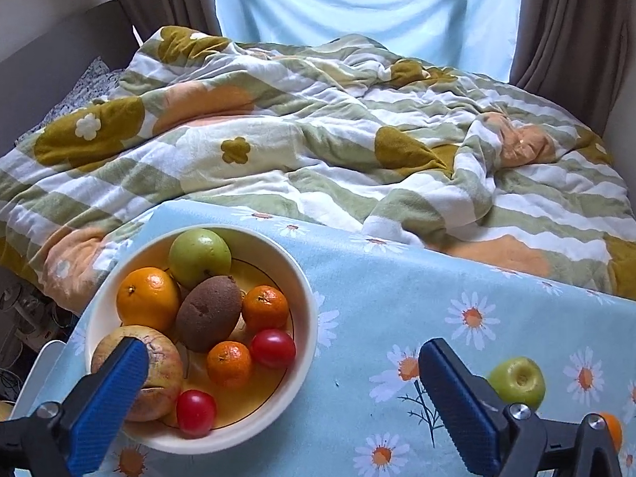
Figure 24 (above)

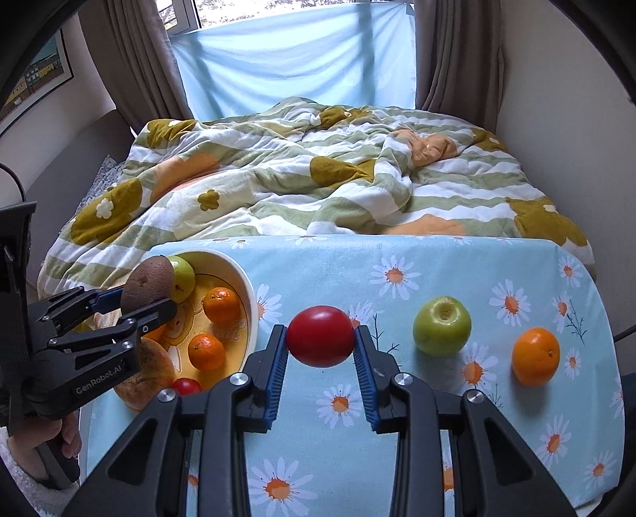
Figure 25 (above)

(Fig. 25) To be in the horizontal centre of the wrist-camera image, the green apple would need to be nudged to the left.
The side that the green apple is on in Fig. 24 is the left.
